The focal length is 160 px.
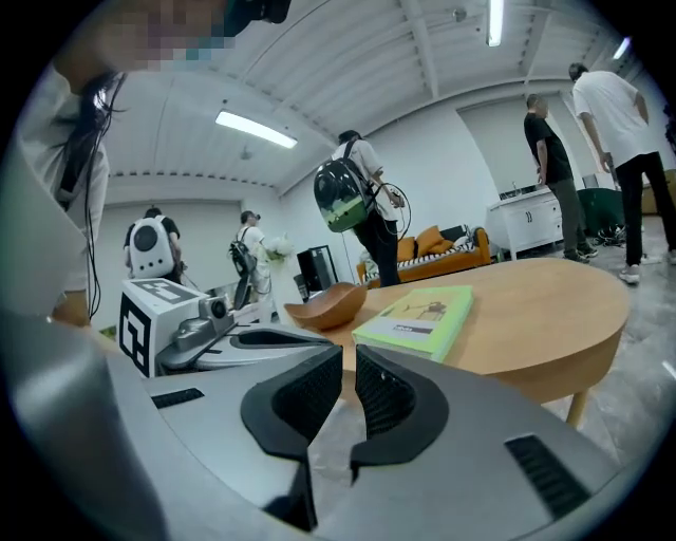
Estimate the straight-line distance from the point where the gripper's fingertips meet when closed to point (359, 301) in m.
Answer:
0.288

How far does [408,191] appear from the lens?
231.5 cm

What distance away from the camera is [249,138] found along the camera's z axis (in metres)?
1.858

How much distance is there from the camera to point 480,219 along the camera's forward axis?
6.091ft

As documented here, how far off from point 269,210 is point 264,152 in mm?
1375

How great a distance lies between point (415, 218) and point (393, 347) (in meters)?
2.556

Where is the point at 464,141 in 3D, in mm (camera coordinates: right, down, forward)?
(1811, -1966, 1681)

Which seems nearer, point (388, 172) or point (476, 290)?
point (476, 290)

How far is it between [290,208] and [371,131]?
7.958ft

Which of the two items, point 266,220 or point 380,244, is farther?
point 266,220

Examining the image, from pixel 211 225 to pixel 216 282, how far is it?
112.1 cm

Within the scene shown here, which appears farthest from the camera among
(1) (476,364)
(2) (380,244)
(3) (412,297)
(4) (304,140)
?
(4) (304,140)

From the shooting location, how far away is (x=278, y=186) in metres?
3.525

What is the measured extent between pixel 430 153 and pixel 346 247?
219.8 cm

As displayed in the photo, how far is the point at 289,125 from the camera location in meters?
1.880

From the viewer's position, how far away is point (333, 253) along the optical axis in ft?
10.731

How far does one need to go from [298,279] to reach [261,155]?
2636mm

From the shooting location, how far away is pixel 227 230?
109.66 inches

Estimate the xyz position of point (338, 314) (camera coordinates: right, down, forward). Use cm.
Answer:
(-1.6, 10.3, 36.0)

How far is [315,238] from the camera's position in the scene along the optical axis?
3424 mm

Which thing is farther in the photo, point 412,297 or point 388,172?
point 388,172

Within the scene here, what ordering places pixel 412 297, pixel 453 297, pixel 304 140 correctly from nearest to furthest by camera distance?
pixel 453 297, pixel 412 297, pixel 304 140

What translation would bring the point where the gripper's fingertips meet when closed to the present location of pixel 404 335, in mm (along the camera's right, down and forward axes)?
(97, 47, 119)

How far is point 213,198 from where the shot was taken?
2.400m

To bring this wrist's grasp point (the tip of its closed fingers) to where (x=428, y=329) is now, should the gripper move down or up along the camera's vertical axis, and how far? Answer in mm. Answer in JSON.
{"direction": "down", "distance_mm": 37}

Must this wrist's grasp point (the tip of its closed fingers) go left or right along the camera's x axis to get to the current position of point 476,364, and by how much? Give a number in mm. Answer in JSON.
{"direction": "right", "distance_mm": 165}

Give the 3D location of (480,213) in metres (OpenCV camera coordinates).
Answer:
(1.959, -0.815, 1.841)
